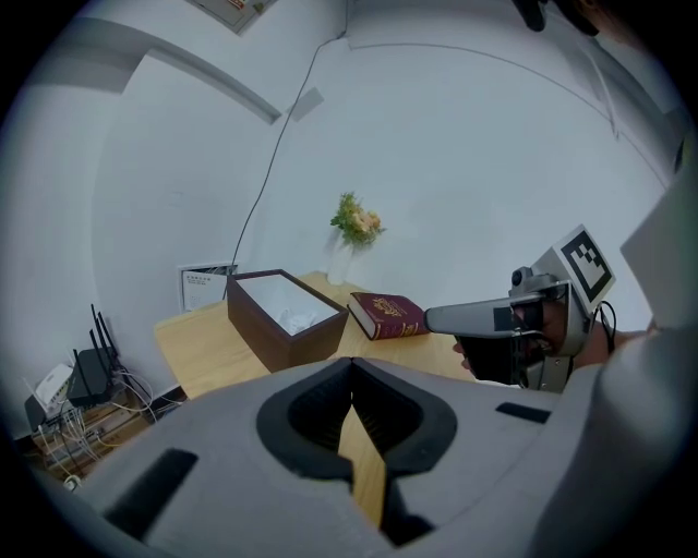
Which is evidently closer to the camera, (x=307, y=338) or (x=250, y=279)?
(x=307, y=338)

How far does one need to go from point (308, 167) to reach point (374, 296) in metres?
0.658

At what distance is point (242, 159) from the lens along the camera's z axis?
58.0 centimetres

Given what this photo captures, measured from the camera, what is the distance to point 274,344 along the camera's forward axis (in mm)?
196

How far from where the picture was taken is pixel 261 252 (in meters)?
0.826

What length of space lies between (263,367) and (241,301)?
11.1cm

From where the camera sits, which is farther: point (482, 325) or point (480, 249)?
point (480, 249)

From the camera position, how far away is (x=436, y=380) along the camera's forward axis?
6.7cm

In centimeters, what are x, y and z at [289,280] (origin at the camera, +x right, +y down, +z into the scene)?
(-12.8, 0.5, 33.9)

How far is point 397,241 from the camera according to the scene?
592mm

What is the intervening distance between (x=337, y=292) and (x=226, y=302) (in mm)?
337

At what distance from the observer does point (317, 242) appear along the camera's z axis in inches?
27.71

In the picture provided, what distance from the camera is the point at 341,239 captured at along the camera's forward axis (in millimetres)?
558

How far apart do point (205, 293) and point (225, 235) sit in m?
0.282

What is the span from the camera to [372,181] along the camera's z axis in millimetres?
587

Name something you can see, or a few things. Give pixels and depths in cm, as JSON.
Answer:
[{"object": "box", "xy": [262, 327], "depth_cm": 20.7}]

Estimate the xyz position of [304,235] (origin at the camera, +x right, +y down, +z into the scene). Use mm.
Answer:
(-204, -193, 721)

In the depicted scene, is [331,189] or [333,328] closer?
[333,328]
